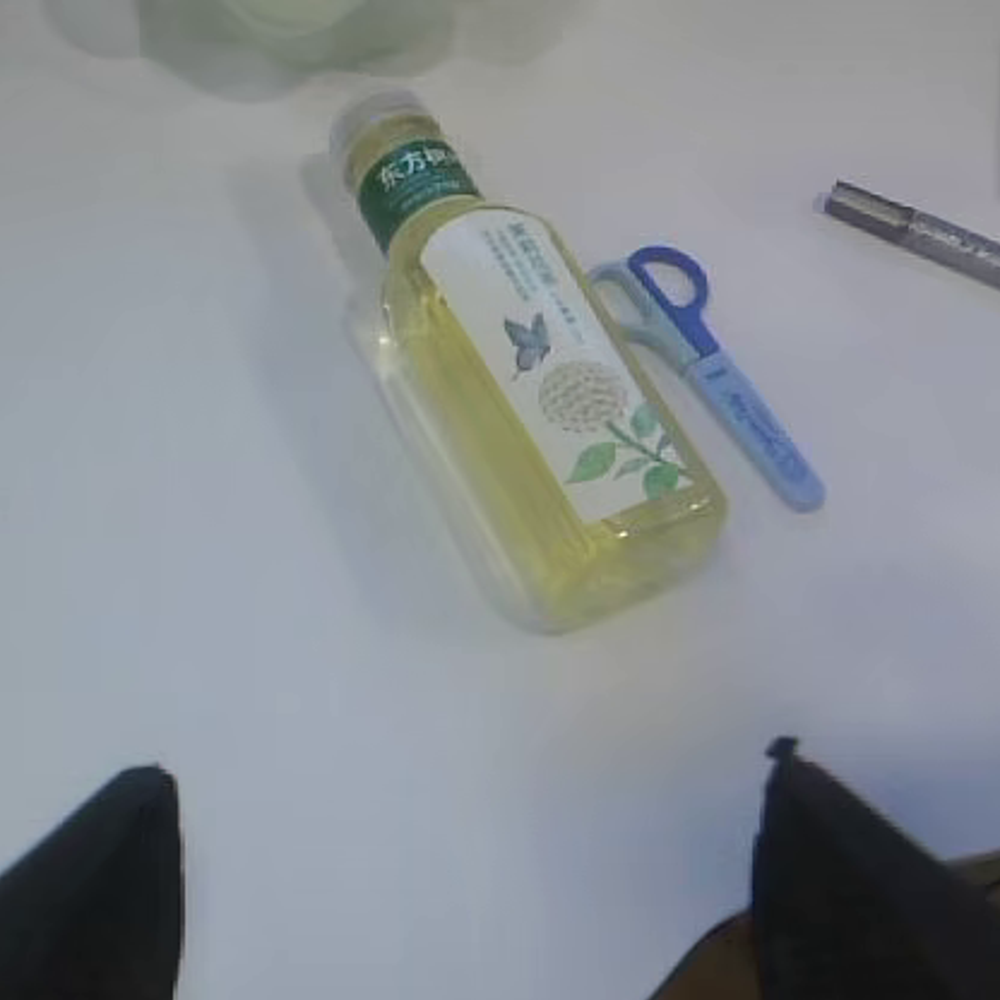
Reading the photo as a north-up map, which of the bottle at pixel (578, 479) or the scissors would you reach first when walking in from its northern edge?
1: the scissors 2: the bottle
1
As a diptych made by cutting this image in two, which panel shows the scissors, left or right?
1: right 2: left
1
Once the photo is flipped left to right, which side of the frame holds the scissors, left or right?
1: left 2: right
1
